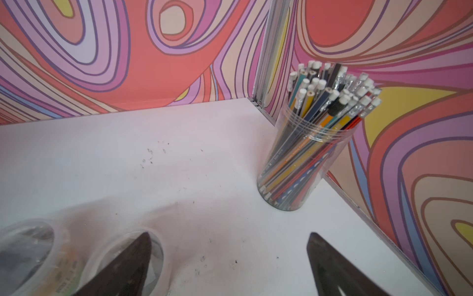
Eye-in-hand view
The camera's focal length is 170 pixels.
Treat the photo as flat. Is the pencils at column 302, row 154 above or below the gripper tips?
above
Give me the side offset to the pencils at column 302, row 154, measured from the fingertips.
right by 0.088m
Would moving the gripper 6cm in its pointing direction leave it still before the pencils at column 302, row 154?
yes
